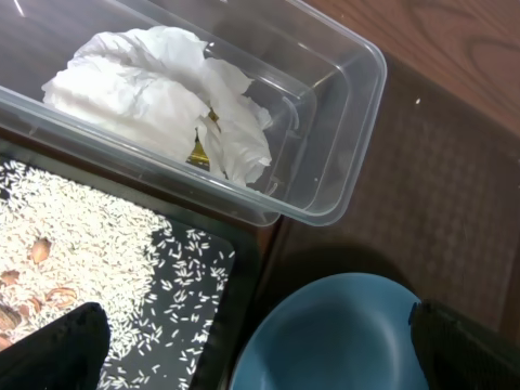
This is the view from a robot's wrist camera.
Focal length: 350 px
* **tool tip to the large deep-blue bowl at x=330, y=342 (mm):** 253
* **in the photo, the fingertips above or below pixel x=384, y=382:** above
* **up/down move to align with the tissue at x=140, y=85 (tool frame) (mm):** up by 38
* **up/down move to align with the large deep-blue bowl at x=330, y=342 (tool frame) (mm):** down by 188
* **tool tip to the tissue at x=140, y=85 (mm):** 178
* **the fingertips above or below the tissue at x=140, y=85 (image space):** below
